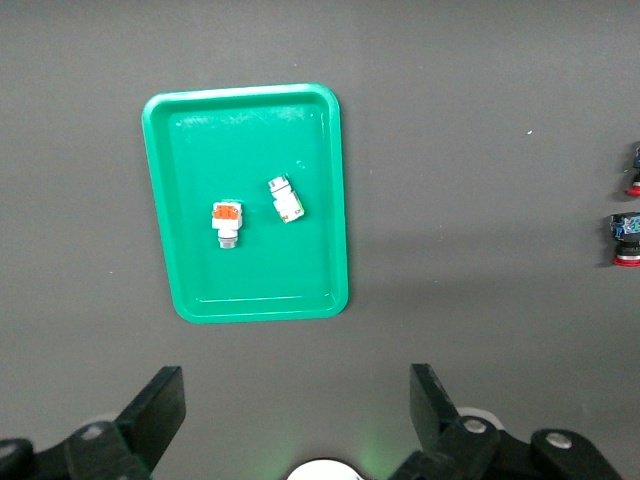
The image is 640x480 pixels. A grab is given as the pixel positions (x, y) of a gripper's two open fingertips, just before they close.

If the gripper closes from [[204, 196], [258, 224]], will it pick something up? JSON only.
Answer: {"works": true}

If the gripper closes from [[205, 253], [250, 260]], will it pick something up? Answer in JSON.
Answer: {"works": false, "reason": "misses"}

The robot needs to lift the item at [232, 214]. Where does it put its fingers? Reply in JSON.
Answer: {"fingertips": [[210, 222], [249, 224]]}

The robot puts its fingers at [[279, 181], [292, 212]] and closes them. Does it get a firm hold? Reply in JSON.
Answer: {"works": false, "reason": "too_narrow"}

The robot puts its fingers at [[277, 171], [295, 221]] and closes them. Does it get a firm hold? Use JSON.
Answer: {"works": true}

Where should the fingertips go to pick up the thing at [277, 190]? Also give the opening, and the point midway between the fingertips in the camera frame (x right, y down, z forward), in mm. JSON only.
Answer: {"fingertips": [[270, 204], [303, 188]], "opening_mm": 52, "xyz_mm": [-52, -68, 556]}

